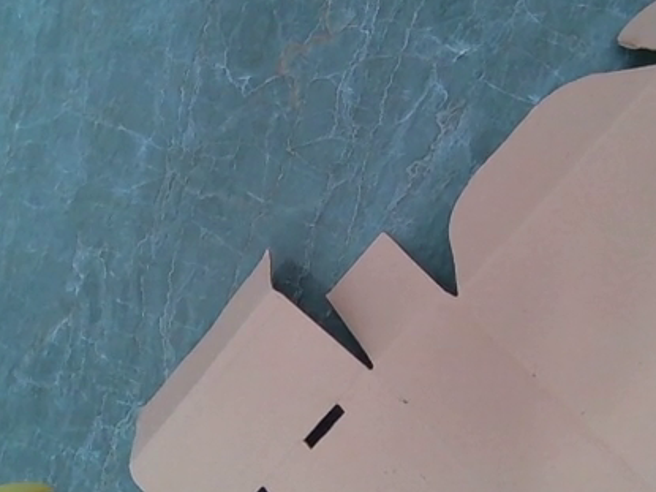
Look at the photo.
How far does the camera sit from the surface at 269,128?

28.3 cm

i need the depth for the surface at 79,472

29.6 cm

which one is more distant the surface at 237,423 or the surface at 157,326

the surface at 157,326

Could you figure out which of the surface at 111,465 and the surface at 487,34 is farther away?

the surface at 111,465

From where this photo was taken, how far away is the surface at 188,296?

28.6 cm

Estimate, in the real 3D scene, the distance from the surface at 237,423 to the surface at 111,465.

9.6 cm

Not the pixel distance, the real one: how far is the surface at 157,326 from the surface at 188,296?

2.2 cm

